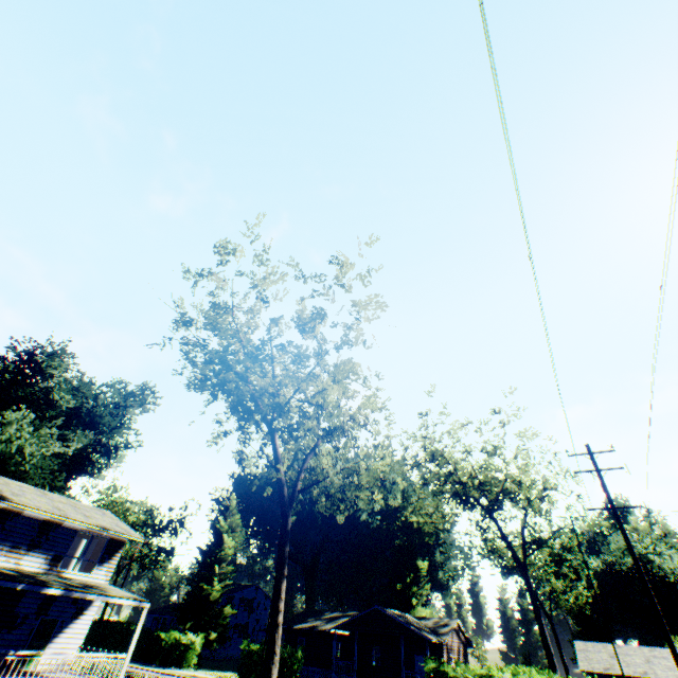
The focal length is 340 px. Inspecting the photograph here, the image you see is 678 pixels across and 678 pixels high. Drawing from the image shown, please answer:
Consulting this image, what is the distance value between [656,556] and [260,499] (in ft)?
225

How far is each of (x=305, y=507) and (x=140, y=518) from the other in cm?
2744

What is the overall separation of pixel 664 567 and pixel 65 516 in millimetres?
76130

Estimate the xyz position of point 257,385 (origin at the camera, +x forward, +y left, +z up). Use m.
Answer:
(18.03, 4.31, -2.45)

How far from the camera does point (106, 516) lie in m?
26.6

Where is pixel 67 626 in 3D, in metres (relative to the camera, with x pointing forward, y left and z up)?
(20.91, 16.76, -17.74)

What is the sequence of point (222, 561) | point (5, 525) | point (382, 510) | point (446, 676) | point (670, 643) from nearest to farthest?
1. point (670, 643)
2. point (5, 525)
3. point (446, 676)
4. point (222, 561)
5. point (382, 510)

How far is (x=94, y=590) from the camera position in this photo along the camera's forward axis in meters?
19.0

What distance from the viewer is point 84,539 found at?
26906mm

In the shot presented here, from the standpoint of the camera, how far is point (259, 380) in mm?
18172

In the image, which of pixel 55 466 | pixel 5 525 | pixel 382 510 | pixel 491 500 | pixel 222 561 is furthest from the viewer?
pixel 382 510

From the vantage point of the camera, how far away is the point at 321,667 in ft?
128

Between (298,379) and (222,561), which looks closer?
(298,379)

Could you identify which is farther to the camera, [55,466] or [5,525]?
[55,466]

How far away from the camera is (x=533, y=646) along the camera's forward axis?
261ft

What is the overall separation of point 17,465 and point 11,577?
62.6 ft

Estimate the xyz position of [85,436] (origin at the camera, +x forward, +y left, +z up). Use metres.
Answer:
(37.97, 28.42, -10.98)

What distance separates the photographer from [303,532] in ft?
185

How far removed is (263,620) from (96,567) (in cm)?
5325

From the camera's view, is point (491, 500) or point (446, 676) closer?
point (446, 676)

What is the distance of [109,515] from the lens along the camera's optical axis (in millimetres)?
27484

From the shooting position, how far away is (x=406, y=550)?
59312 mm

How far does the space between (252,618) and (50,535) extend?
54.0 m
